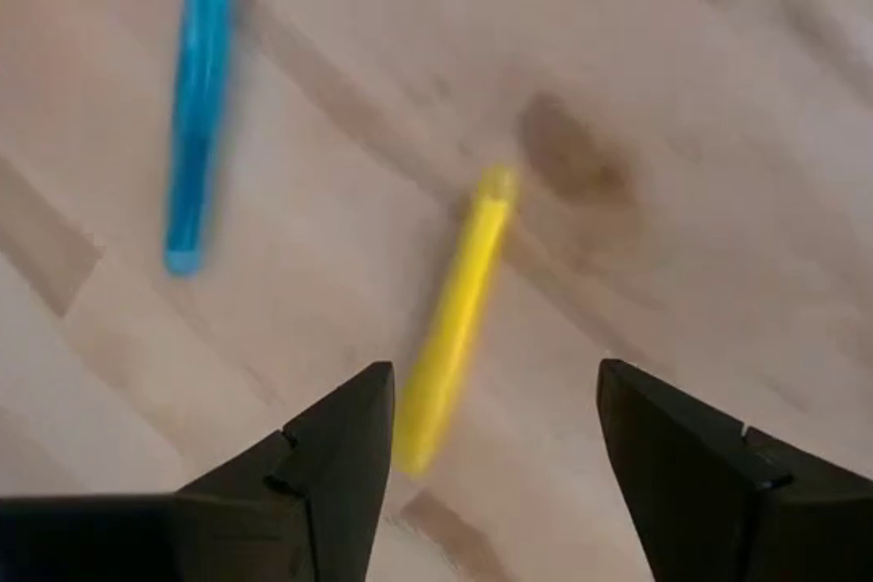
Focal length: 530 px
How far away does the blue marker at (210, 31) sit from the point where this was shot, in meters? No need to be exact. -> 0.14 meters
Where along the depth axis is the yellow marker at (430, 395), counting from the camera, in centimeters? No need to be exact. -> 14 centimeters
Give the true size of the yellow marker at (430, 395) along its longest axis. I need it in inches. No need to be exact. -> 4 inches
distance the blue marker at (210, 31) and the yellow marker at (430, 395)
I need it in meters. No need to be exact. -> 0.11 meters
